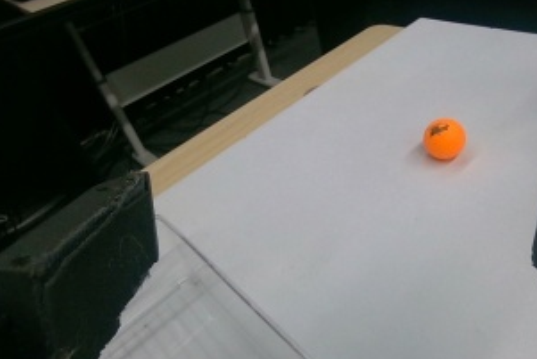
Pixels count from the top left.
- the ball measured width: 1.6 in
